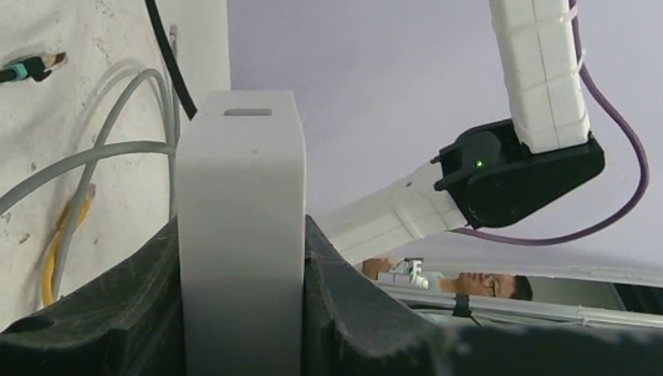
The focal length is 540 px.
Prompt: Give the depth of pixel <96, 289> relative to the camera.
Response: ~86 mm

Prompt: Give the depth of pixel <636, 26> relative to the camera.
Response: ~791 mm

Prompt: Give the depth of pixel <397, 117> relative to the camera.
Response: ~866 mm

